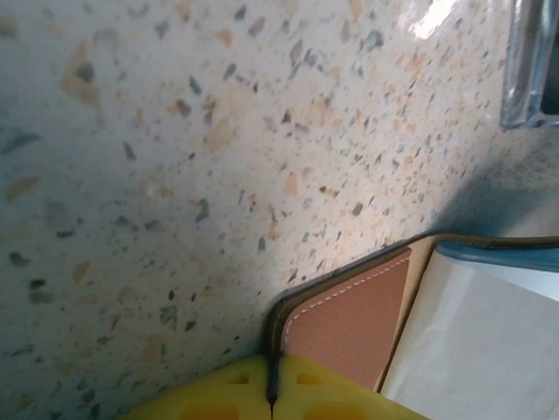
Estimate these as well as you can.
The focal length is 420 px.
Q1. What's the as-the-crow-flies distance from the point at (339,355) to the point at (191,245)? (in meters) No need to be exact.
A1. 0.07 m

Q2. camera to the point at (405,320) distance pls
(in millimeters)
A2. 149 mm

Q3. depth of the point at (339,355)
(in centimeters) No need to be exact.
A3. 11 cm

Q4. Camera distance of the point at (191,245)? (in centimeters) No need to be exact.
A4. 6 cm

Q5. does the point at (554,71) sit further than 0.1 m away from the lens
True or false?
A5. true

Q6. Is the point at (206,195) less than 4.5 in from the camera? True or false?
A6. true

